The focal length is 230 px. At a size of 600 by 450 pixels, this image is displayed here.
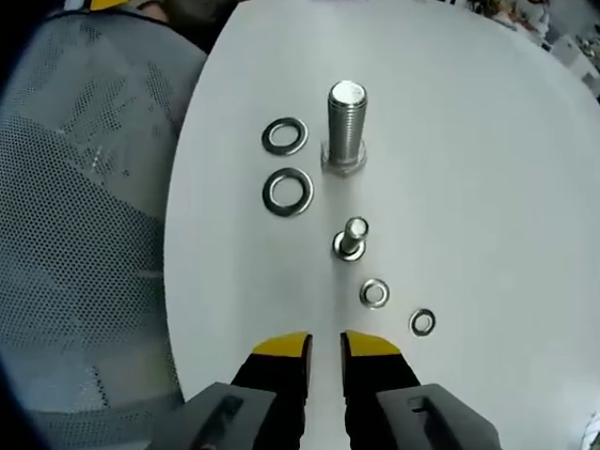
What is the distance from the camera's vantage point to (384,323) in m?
0.131

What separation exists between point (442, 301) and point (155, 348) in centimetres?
24.7

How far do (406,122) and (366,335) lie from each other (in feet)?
0.538

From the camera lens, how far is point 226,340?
0.469ft

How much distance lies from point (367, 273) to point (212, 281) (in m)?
0.109

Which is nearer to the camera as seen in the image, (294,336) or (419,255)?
(294,336)

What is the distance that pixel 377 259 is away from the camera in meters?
0.141

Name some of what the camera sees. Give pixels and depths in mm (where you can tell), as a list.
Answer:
- white table (492, 137): 148 mm
- grey mesh chair (75, 244)
- smaller stud (350, 239)
- large threaded stud (347, 127): 108 mm

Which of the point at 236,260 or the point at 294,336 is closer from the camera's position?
the point at 294,336

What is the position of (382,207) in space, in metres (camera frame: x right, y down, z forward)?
(0.056, -0.012, 0.148)

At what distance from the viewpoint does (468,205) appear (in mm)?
139

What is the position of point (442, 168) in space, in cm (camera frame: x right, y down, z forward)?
(11.0, -4.6, 14.8)

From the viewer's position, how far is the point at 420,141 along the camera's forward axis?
156mm

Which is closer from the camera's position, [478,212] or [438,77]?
[478,212]

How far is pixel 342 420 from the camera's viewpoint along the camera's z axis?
4.63 inches

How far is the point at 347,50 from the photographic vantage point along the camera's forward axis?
19.2 centimetres

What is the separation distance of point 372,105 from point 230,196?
140 mm

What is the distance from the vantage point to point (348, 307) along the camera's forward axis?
0.450ft
